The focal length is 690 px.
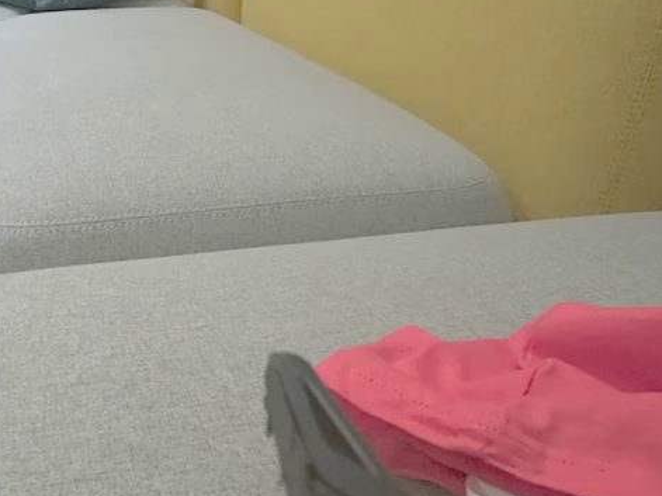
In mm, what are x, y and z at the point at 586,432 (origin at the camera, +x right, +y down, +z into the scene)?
(79, 59, 244)

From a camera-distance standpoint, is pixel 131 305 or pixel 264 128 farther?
pixel 264 128

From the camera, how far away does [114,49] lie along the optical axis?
106.1 cm

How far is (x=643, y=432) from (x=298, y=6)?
117.6cm

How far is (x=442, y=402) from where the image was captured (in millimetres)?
245

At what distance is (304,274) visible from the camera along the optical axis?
430mm

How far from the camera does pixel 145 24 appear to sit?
4.259ft

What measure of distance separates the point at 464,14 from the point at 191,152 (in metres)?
0.382

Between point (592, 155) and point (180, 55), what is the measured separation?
0.579 metres

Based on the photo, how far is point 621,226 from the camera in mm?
549

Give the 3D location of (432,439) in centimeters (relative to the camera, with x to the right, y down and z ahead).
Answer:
(3.2, 6.2, 23.3)

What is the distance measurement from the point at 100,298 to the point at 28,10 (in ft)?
4.530

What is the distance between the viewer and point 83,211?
1.904 feet

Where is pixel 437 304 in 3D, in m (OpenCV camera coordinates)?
(0.055, 0.031, 0.400)

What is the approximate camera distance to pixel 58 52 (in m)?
1.036

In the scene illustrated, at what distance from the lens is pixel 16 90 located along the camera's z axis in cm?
84.8

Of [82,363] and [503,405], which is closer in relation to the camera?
[503,405]

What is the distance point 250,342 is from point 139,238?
0.280 meters

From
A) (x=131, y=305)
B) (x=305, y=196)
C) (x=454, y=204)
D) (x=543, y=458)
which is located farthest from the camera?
(x=454, y=204)

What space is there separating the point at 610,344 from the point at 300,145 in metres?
0.465

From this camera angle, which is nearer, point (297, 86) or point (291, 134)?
point (291, 134)

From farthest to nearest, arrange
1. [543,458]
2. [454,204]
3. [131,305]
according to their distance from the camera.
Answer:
[454,204]
[131,305]
[543,458]

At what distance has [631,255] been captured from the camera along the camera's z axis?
0.496 metres
